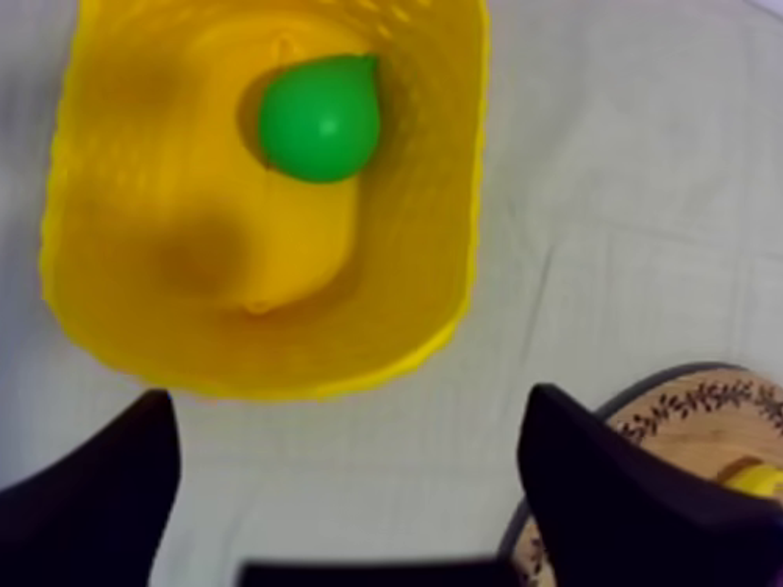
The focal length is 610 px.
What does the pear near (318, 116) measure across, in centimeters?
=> approximately 6.2cm
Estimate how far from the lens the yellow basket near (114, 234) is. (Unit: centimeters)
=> approximately 28.9cm
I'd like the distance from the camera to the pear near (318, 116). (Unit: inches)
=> approximately 11.4in
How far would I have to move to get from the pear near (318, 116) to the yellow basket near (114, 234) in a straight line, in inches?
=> approximately 4.6in
